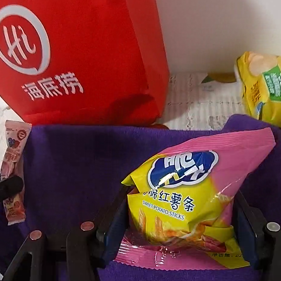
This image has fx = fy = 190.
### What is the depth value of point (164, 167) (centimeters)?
9.6 centimeters

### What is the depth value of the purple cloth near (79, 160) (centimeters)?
21.6 centimeters

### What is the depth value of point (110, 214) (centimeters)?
8.6 centimeters

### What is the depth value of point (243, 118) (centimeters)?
15.9 centimeters

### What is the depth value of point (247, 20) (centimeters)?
18.2 centimeters

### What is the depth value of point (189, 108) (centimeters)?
23.4 centimeters

